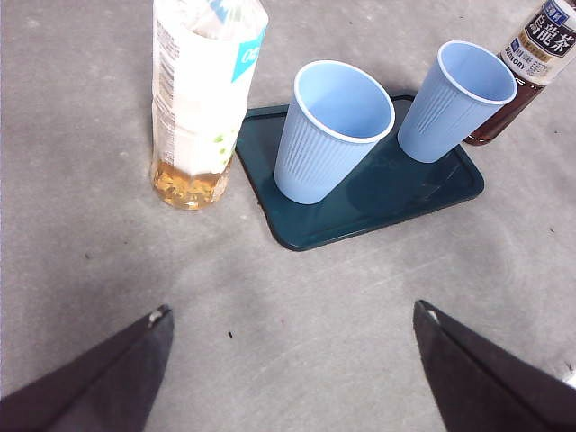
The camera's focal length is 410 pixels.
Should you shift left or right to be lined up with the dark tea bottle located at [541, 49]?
Right
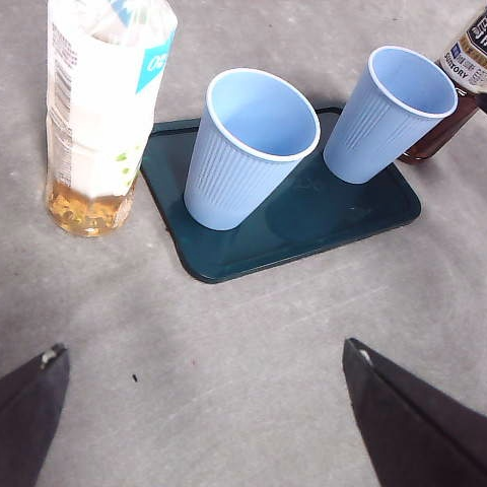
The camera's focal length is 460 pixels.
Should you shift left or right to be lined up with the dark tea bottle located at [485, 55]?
Right
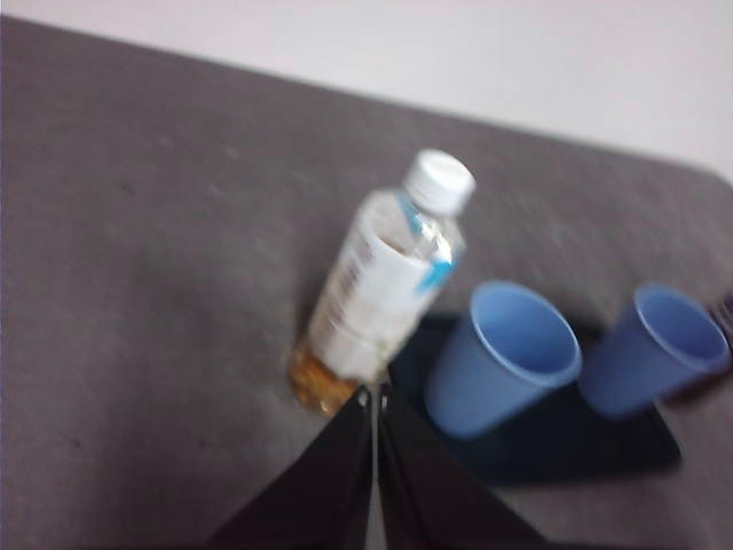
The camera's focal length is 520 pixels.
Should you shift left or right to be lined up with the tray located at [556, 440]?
Right
